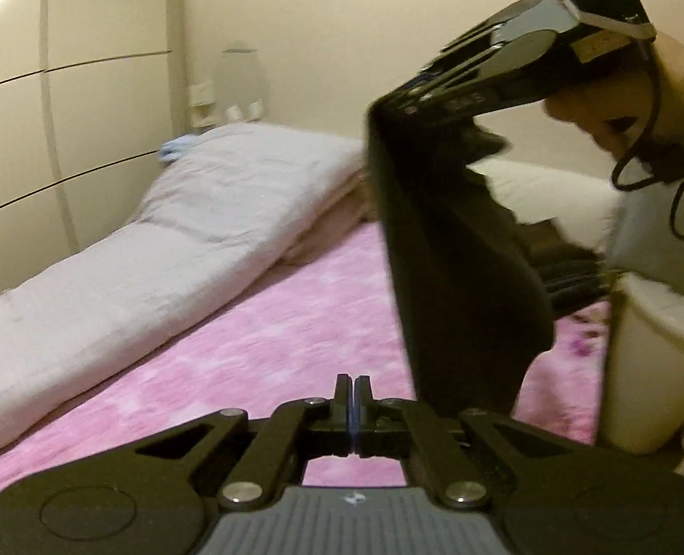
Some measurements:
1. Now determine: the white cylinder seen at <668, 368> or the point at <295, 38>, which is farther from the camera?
The point at <295, 38>
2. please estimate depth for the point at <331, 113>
147.3cm
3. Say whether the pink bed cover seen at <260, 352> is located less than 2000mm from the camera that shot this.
Yep
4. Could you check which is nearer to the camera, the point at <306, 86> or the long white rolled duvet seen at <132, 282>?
The long white rolled duvet seen at <132, 282>
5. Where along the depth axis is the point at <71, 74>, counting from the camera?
128.8cm
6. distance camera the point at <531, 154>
114.0cm
